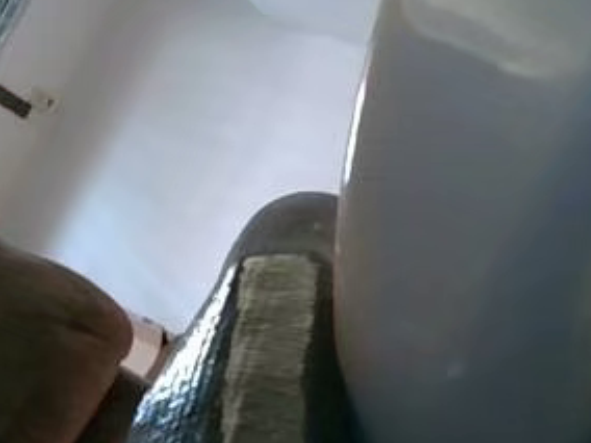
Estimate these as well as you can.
Looking at point (467, 23) and point (109, 331), what sits nearer the lens is point (467, 23).
Straight-line distance, point (467, 23) to point (371, 362): 0.026m.
distance from point (427, 42) to point (402, 150) is roughly 0.008m
The direct distance between point (402, 146) and point (483, 362) works out to 0.016m.
In camera coordinates, point (371, 362) has a depth of 0.062m.
The picture puts point (402, 146) at a depth of 0.060m.
The z-distance from the camera to point (402, 150) is 0.060m.
